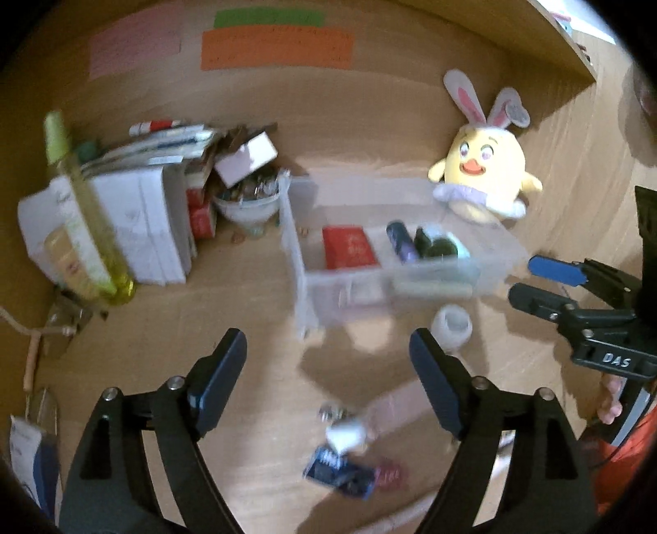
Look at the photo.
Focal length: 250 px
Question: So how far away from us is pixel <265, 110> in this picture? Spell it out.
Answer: thirty centimetres

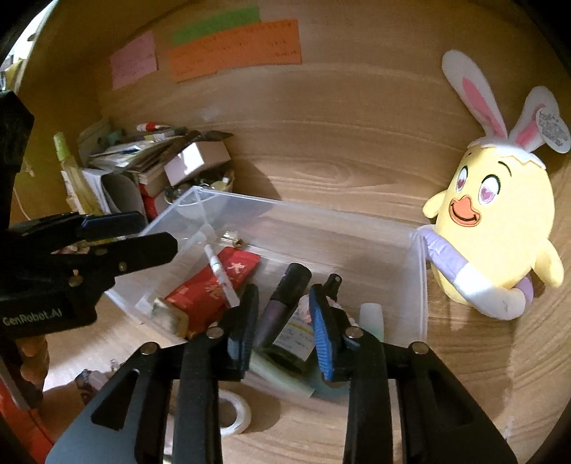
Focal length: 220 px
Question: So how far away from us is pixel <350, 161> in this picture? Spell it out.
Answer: twenty-seven centimetres

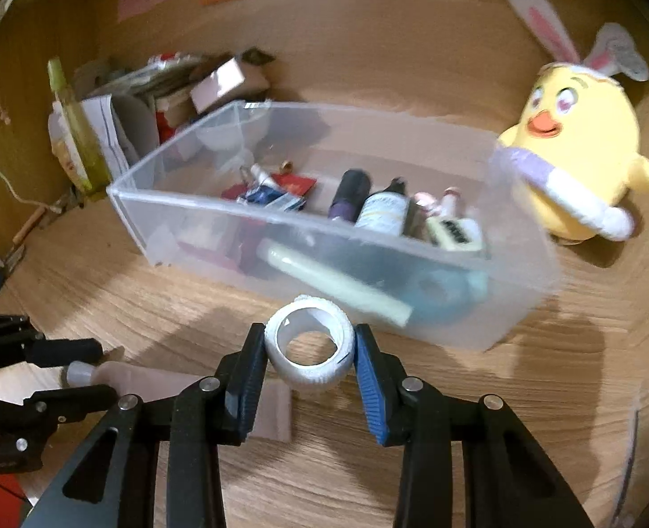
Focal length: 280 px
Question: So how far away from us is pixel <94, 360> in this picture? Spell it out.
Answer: thirteen centimetres

